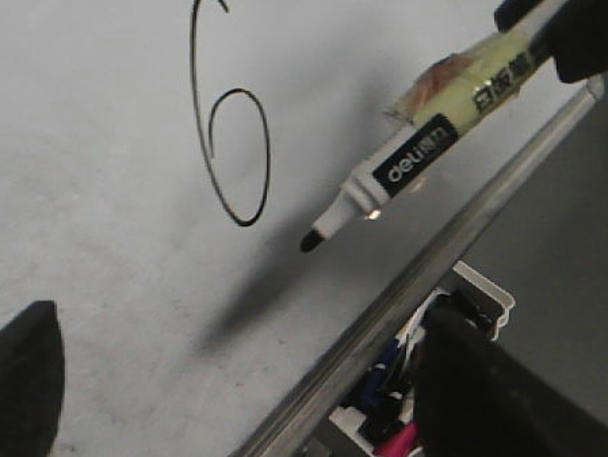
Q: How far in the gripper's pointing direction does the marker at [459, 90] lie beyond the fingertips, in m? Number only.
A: 0.085
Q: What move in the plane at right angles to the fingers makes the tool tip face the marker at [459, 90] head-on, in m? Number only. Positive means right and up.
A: 0.062, 0.025
